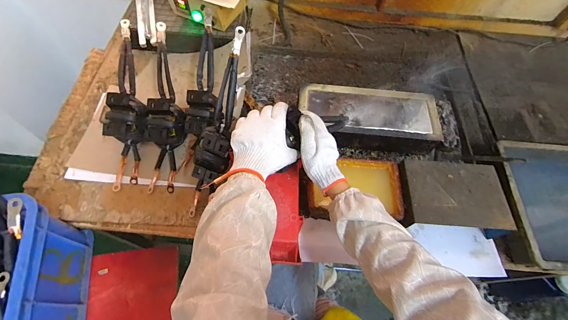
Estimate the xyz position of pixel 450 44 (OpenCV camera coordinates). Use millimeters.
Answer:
(566, -392, 924)

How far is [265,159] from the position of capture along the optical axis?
16.44 inches

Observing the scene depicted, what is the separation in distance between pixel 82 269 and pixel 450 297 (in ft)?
2.258

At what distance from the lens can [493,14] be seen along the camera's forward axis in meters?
0.954

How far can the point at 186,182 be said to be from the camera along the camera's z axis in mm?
665

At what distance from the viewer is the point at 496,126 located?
76.4 cm

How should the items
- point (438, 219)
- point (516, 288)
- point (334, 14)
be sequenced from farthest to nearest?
point (516, 288), point (334, 14), point (438, 219)

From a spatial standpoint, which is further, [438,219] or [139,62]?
[139,62]

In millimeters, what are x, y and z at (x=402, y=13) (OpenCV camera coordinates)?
(403, -497, 925)

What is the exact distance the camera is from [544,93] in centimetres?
80.1

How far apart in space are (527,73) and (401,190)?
0.678 meters

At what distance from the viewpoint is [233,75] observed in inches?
23.30

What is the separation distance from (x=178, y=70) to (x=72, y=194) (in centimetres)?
43.3

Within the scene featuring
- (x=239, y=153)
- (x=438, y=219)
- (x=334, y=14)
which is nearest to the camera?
(x=239, y=153)

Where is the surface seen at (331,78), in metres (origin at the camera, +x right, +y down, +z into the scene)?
(0.138, -0.239, 0.802)

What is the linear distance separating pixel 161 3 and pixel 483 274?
1.135 metres

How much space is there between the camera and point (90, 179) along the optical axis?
644mm

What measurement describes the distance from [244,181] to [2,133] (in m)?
1.352

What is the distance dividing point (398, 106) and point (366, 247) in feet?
1.348

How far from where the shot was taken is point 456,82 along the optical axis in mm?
812

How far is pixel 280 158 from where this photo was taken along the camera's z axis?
44.2 centimetres

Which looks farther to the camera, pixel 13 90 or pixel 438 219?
pixel 13 90

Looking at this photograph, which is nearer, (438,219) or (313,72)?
(438,219)
